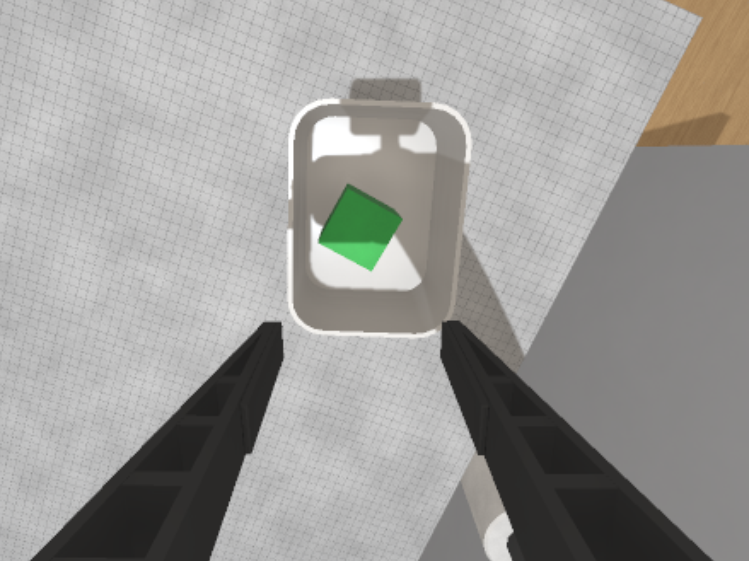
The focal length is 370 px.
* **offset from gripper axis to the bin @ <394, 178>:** 0.03 m to the right; 0.03 m up
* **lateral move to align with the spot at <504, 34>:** 0.12 m to the right
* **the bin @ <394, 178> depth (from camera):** 0.34 m
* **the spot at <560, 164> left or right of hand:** right
